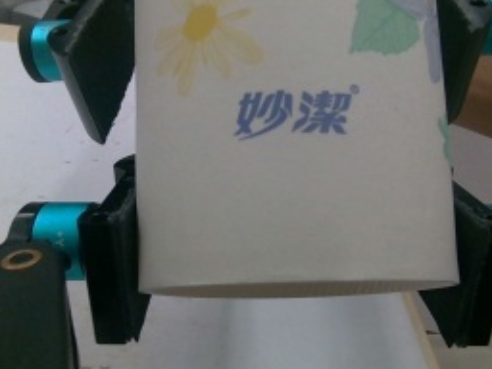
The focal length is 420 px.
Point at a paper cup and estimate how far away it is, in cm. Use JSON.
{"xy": [293, 164], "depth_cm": 6.4}
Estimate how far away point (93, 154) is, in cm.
32.0
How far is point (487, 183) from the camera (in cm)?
171.3
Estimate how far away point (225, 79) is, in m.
0.067
